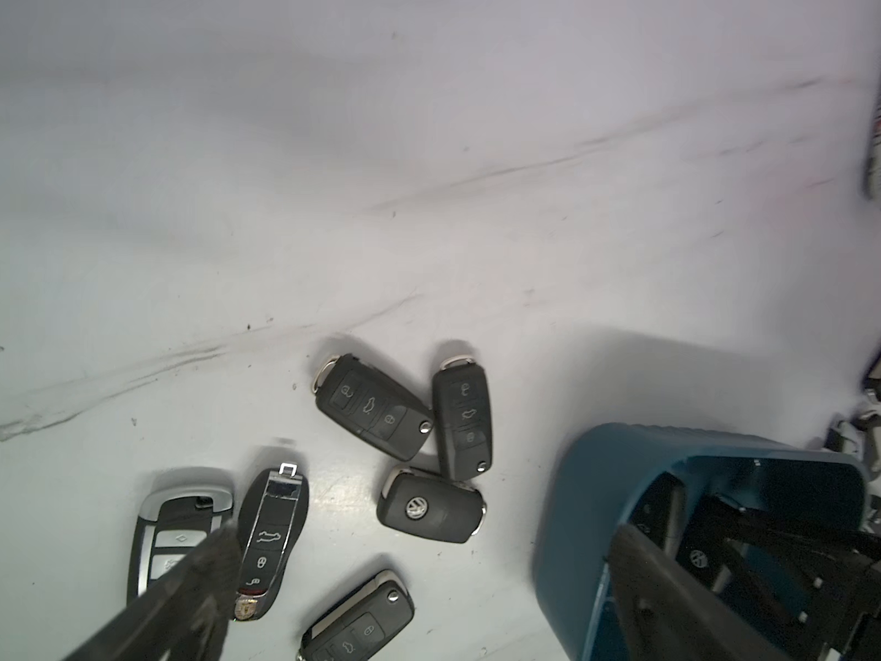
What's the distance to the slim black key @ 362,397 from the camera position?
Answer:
Around 19.4 cm.
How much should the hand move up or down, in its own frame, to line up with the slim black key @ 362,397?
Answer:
Down: 2.9 cm.
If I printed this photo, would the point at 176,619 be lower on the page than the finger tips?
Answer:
Yes.
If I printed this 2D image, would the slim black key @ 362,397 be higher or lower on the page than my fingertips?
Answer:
Higher.
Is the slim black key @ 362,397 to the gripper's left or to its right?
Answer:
Left.
